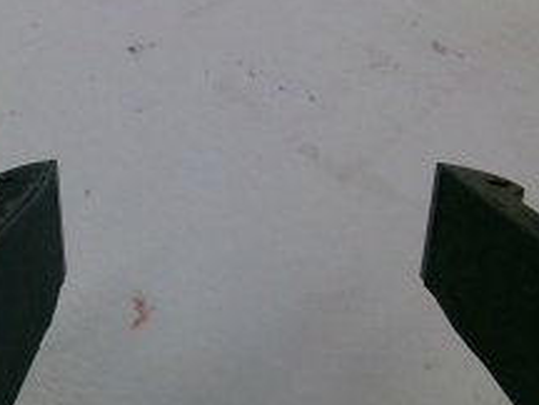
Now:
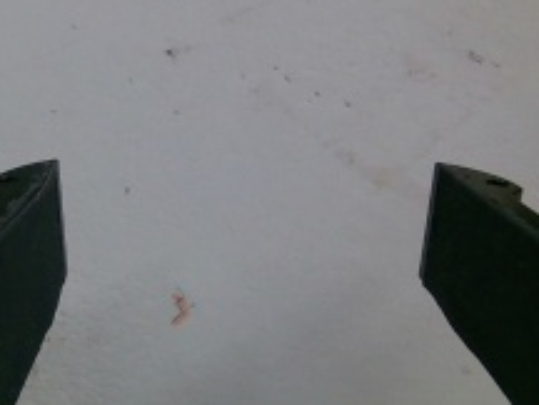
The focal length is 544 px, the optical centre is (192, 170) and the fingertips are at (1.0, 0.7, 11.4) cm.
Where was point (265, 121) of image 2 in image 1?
[228, 118]
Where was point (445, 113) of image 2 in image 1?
[409, 105]
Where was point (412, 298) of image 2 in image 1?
[377, 296]
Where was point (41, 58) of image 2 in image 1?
[1, 58]
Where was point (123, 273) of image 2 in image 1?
[82, 278]
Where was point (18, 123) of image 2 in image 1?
out of view
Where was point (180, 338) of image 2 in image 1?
[141, 343]
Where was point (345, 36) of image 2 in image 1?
[310, 28]
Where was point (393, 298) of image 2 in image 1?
[357, 296]
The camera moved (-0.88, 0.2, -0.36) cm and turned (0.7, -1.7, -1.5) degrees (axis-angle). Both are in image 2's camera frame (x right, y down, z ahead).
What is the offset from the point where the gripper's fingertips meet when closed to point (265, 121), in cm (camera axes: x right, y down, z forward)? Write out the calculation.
Same point in image 1: (228, 118)
Lens distortion: small
Without the rotation = (228, 118) rotated by (-0.7, 1.7, 1.5) degrees = (245, 126)
Shift in x = 245 − 265 = -20 px
Pixels from centre = 245 − 192 = 53 px
Depth = (focal length × move right − pixels from centre × move ahead) / shift = (544 × (-0.88) − 53 × (-0.36)) / (-20) = (-478.72 − (-19.08)) / (-20) = -459.64 / (-20) = 23.0 cm
Right of the camera = (x − centre x) × depth / focal length = (265 − 192) × 23.0 / 544 = 3.1 cm
Down from the camera = (y − centre y) × depth / focal length = (121 − 170) × 23.0 / 544 = -2.1 cm
From the fingertips = (right, down, depth) − fingertips = (3.1, -2.1, 23.0) − (1.0, 0.7, 11.4) = (2.1, -2.8, 11.6) cm
Between the fingers? no
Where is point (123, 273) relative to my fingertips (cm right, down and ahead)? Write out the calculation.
Same point in image 1: (82, 278)
Lens distortion: small
Without the rotation = (82, 278) rotated by (-0.7, 1.7, 1.5) degrees = (96, 282)
Shift in x = 96 − 123 = -27 px
Pixels from centre = 96 − 192 = -96 px
Depth = (focal length × move right − pixels from centre × move ahead) / shift = (544 × (-0.88) − (-96) × (-0.36)) / (-27) = (-478.72 − 34.56) / (-27) = -513.28 / (-27) = 19.0 cm
Right of the camera = (x − centre x) × depth / focal length = (123 − 192) × 19.0 / 544 = -2.4 cm
Down from the camera = (y − centre y) × depth / focal length = (273 − 170) × 19.0 / 544 = 3.6 cm
From the fingertips = (right, down, depth) − fingertips = (-2.4, 3.6, 19.0) − (1.0, 0.7, 11.4) = (-3.4, 2.9, 7.6) cm
Between the fingers? no
